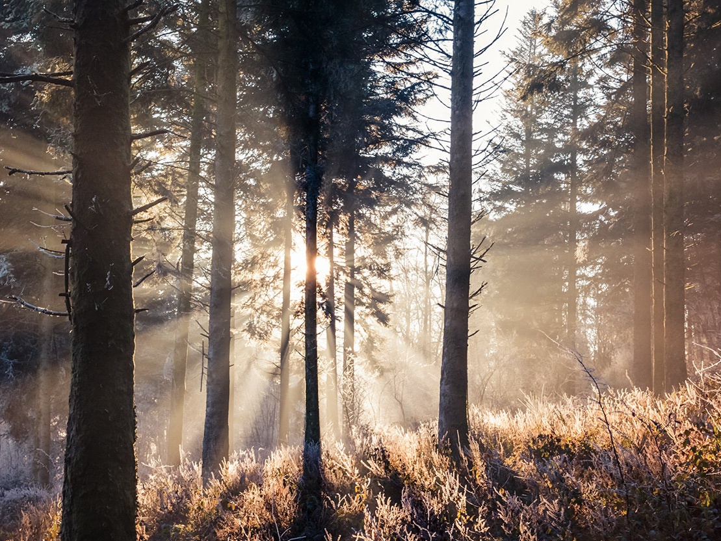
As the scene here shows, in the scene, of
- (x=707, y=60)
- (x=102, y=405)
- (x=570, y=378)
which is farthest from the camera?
(x=570, y=378)

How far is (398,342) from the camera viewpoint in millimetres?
46568

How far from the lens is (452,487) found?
598 cm

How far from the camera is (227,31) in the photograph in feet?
30.4

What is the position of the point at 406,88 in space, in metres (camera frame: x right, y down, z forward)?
(1.06, -4.41, 14.22)

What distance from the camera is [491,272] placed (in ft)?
99.3

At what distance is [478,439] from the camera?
29.0 ft

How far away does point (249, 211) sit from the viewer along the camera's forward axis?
18456 millimetres

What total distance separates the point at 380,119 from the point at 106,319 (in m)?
11.7

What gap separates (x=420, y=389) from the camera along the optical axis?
99.6 feet

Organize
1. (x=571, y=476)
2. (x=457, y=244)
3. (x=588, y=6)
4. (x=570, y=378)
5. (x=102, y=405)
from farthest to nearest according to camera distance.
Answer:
1. (x=570, y=378)
2. (x=588, y=6)
3. (x=457, y=244)
4. (x=571, y=476)
5. (x=102, y=405)

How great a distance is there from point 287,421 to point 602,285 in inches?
564

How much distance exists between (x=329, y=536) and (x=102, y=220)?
12.9 ft

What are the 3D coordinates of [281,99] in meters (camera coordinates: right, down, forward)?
(-1.42, -3.00, 10.17)

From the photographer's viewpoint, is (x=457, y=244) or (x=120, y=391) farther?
(x=457, y=244)

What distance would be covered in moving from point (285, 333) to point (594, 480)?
1220cm

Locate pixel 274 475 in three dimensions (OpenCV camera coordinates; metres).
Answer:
(-1.25, 2.93, 8.29)

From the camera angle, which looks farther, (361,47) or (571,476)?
(361,47)

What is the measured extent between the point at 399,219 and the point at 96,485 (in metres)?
17.3

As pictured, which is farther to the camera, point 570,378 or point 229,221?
point 570,378

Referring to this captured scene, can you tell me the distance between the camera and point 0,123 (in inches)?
535

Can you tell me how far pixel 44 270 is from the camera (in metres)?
13.9

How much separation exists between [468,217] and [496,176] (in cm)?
1993
